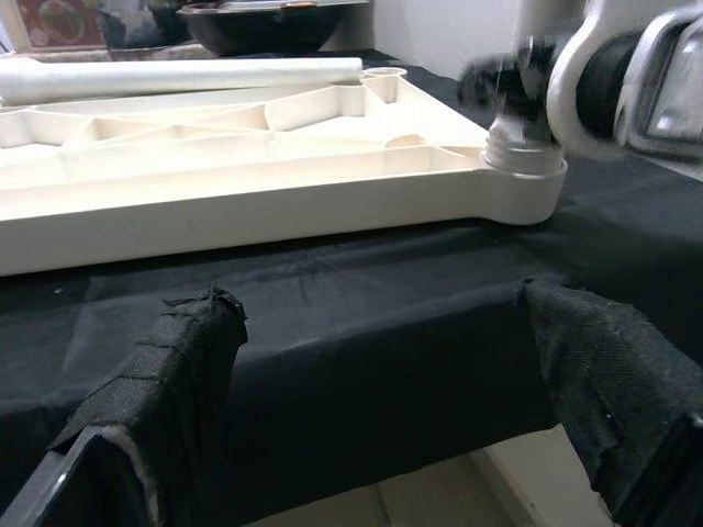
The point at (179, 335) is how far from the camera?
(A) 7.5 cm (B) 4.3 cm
A

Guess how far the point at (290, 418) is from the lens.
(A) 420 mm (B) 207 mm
B

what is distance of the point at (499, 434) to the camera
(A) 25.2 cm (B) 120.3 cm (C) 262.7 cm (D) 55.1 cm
A

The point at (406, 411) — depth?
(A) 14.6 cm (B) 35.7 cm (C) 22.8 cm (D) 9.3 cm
C

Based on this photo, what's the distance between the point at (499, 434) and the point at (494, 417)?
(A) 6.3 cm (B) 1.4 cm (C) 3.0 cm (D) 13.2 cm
B

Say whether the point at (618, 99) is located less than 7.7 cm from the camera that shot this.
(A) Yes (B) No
B

